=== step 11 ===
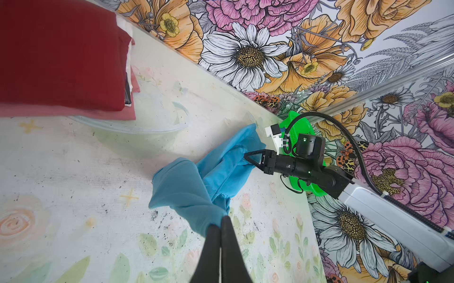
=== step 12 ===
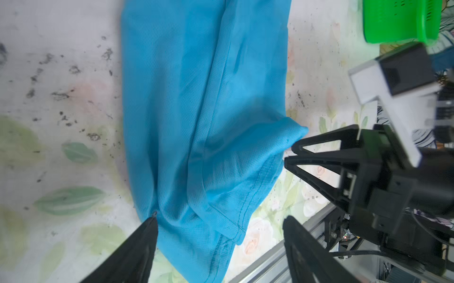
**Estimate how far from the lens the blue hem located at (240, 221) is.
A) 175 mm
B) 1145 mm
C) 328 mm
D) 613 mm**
A) 175 mm

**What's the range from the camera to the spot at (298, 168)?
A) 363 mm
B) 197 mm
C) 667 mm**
B) 197 mm

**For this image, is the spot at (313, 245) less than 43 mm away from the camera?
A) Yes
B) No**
B) No

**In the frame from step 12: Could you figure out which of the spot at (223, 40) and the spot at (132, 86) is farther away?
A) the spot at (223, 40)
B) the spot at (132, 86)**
A) the spot at (223, 40)

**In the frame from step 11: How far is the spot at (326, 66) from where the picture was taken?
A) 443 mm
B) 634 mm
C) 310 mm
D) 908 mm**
B) 634 mm

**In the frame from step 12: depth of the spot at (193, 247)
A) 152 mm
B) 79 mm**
A) 152 mm

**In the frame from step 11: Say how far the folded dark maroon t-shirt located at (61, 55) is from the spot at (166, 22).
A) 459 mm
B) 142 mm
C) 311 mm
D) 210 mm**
C) 311 mm

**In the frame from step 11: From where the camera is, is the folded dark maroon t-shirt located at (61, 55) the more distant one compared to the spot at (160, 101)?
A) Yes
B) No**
B) No

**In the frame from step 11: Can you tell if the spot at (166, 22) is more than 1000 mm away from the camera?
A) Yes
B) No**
B) No

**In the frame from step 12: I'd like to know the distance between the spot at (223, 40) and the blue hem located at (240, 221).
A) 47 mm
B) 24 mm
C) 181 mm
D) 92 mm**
C) 181 mm

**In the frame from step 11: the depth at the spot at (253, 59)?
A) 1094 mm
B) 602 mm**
B) 602 mm

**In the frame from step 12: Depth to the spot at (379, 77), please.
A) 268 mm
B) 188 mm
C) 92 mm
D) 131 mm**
D) 131 mm

